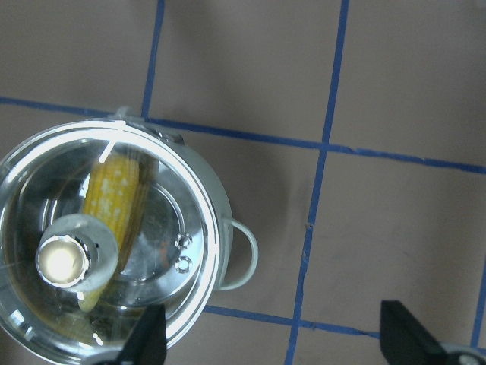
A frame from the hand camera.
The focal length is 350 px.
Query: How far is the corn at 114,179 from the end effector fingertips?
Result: 27.5 cm
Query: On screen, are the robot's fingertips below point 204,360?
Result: no
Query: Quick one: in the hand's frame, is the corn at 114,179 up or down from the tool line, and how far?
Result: 3.7 cm up
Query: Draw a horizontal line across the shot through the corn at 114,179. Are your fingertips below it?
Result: yes
